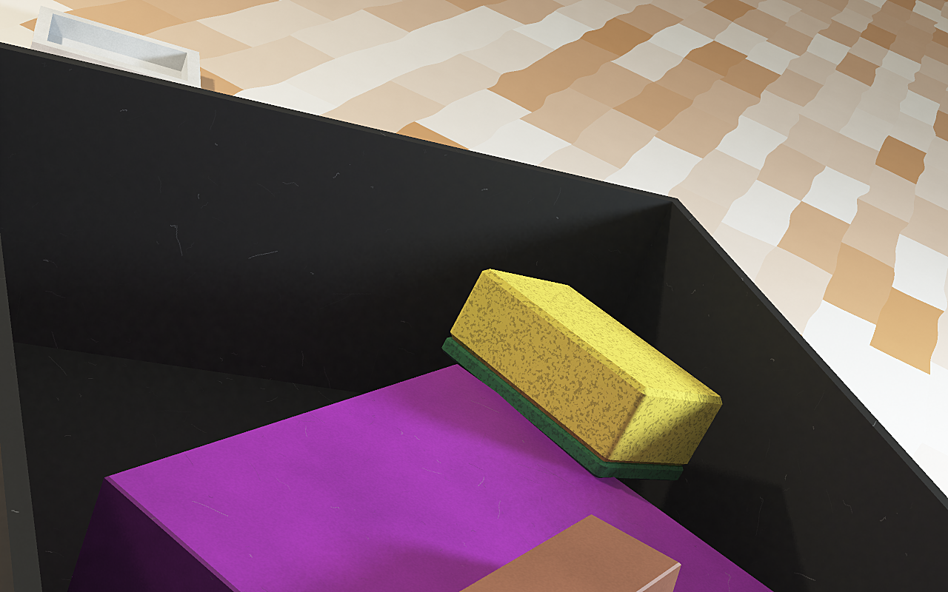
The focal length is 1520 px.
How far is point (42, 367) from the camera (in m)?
0.58
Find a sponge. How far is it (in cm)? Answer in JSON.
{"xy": [581, 377], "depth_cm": 52.3}
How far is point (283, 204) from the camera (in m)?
0.59
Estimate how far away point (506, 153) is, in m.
1.01
